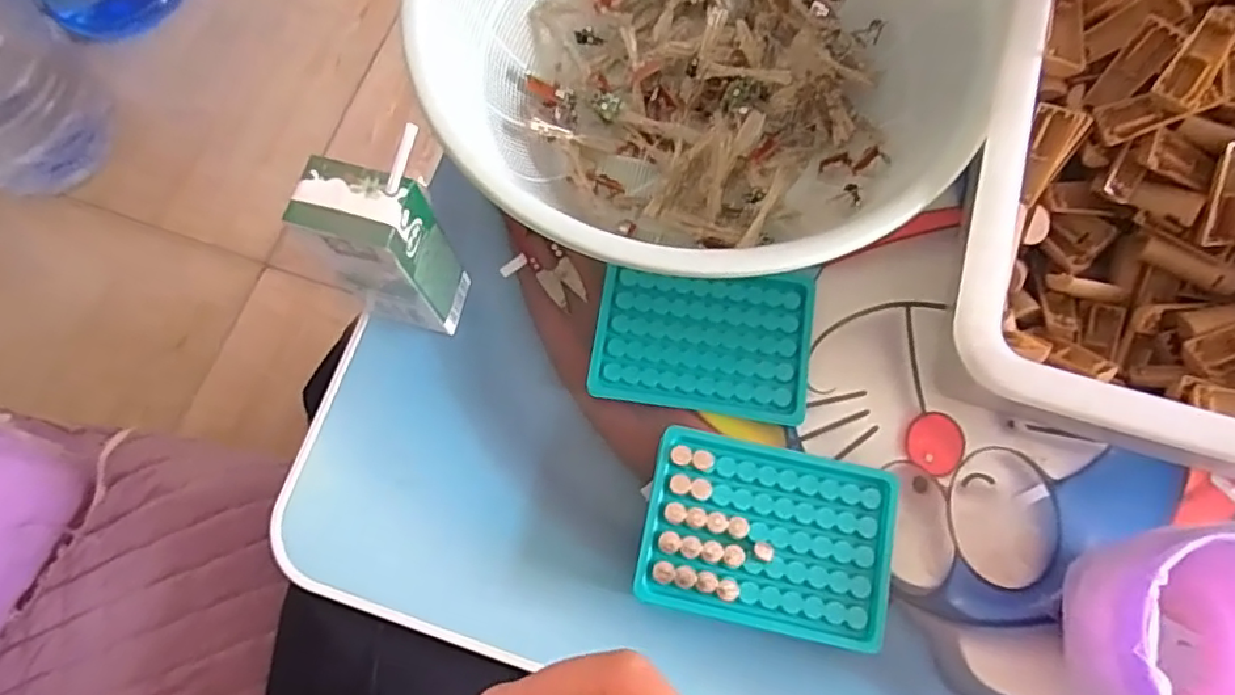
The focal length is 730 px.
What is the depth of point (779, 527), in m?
0.391
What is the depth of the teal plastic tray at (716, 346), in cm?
45.0
